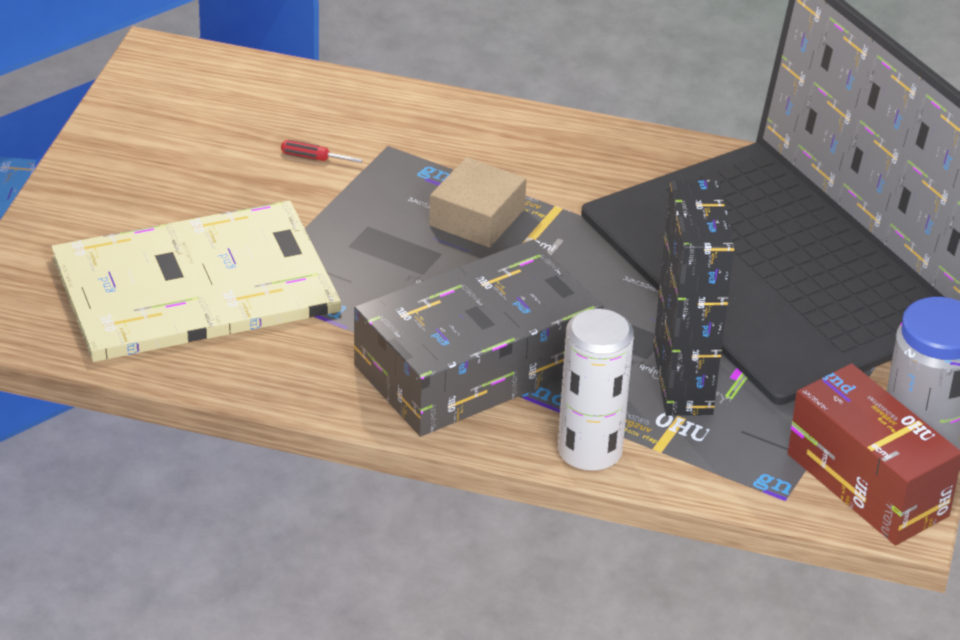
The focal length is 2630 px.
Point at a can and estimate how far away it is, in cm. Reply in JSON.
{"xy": [595, 389], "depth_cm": 207.6}
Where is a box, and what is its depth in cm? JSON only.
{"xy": [874, 454], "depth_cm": 206.1}
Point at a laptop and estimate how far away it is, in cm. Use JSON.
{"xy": [823, 203], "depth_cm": 240.5}
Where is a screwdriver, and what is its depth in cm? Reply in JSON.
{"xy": [311, 151], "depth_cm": 244.0}
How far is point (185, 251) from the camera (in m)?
2.32
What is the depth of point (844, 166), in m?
2.37
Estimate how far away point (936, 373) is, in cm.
208.0
